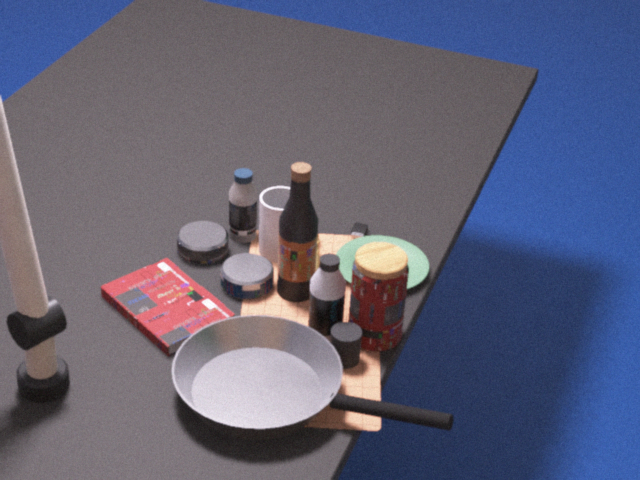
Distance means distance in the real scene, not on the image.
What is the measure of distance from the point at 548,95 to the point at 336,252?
219.1cm

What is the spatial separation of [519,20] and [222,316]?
2.953 m

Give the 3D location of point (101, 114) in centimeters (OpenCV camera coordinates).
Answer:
(-43.1, -24.7, 230.8)

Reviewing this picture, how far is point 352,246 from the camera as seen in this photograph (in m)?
1.959

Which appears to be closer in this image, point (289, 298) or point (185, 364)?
point (185, 364)

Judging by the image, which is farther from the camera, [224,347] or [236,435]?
[224,347]

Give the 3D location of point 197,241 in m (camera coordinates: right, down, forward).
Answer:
(-0.200, 0.002, 1.910)

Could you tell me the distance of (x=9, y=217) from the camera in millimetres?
1496

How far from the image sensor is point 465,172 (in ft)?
7.200

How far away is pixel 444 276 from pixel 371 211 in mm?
1039

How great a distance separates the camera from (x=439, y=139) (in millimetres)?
2291

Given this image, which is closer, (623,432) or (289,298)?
(289,298)

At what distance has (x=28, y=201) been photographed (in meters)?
2.045

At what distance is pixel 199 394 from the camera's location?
1.658m

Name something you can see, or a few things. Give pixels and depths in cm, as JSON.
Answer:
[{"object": "jar", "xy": [379, 294], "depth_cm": 169.0}]

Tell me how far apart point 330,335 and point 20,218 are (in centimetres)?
50.5

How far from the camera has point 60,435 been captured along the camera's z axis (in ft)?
5.201

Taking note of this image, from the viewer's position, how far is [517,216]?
332.3cm
